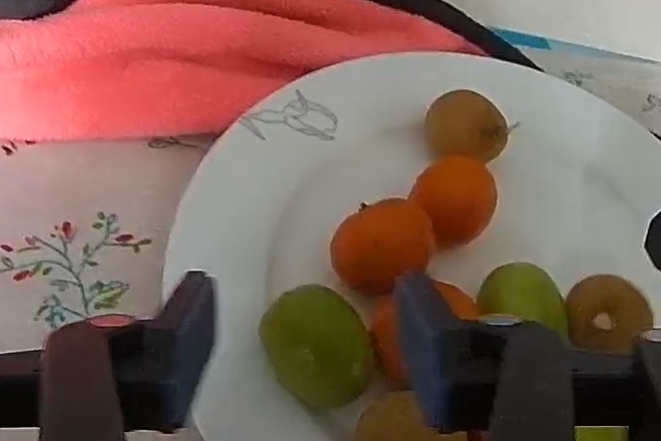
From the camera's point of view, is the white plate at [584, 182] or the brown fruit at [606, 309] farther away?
The white plate, it's more distant.
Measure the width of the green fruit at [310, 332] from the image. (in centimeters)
The green fruit at [310, 332]: about 2.7 cm.
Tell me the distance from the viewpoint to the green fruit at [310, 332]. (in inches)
7.6 in or so.
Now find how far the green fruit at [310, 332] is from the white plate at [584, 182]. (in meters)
About 0.131 m apart.
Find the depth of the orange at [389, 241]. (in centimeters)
Looks like 21.3 cm.
